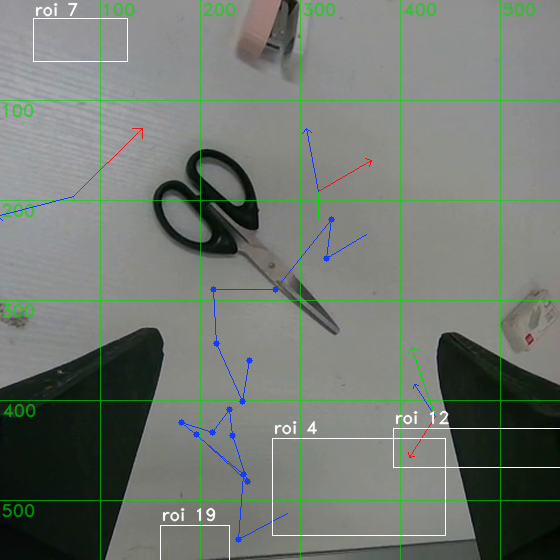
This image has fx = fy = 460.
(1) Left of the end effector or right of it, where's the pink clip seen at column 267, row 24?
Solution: left
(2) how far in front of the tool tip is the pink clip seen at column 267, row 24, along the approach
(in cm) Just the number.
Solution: 23
